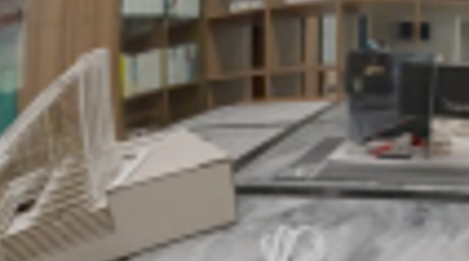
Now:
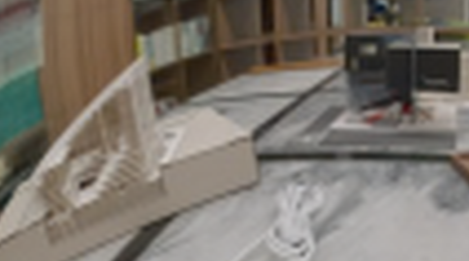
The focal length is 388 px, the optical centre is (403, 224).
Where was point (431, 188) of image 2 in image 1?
out of view
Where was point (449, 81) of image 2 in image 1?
out of view
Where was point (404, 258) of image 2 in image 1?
out of view
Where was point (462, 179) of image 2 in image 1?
out of view
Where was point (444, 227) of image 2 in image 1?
out of view
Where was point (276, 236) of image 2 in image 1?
out of view
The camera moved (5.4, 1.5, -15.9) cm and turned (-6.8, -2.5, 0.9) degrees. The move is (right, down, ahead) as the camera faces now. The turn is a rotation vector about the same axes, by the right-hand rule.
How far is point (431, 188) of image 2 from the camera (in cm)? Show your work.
In image 1: out of view, so can't triangulate
Depth by eye: about 61.3 cm
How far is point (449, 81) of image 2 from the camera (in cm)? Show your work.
In image 1: out of view, so can't triangulate
Depth by eye: about 77.4 cm
